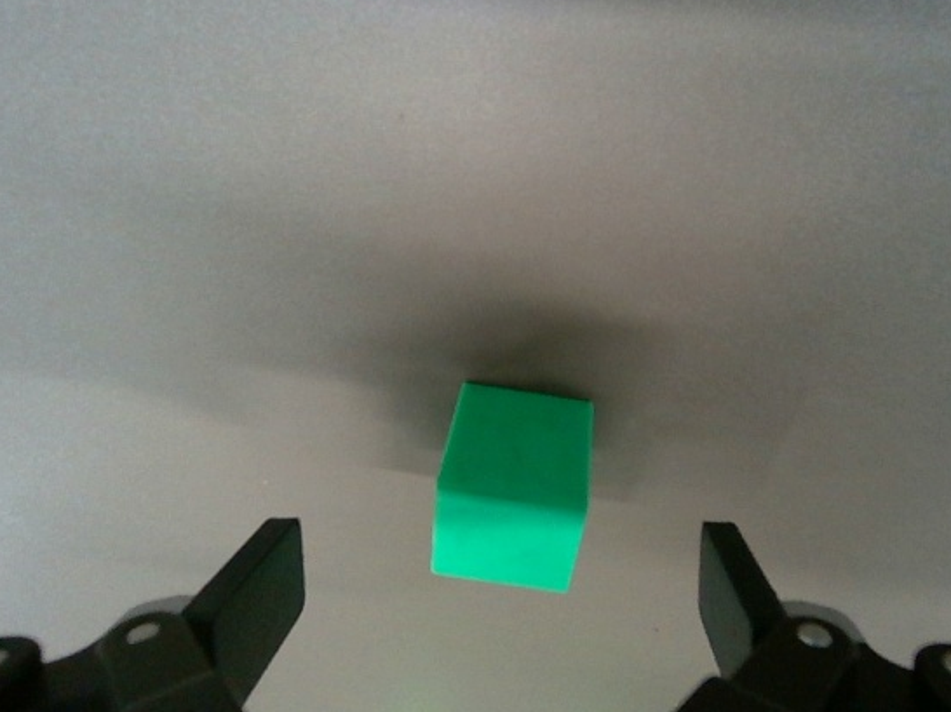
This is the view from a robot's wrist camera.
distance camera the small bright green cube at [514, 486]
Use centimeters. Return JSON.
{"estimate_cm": 15.3}
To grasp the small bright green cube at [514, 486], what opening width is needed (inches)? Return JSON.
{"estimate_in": 1.4}
